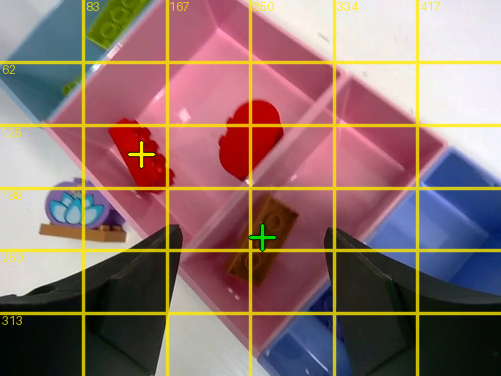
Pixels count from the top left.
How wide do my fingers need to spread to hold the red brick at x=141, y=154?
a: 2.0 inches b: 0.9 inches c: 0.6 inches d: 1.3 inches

d

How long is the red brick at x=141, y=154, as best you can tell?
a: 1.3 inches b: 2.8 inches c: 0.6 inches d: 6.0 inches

b

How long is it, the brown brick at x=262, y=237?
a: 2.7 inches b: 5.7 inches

a

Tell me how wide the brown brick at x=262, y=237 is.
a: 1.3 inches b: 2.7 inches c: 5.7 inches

a

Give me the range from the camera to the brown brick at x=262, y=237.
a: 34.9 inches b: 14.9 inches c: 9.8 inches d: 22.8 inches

c

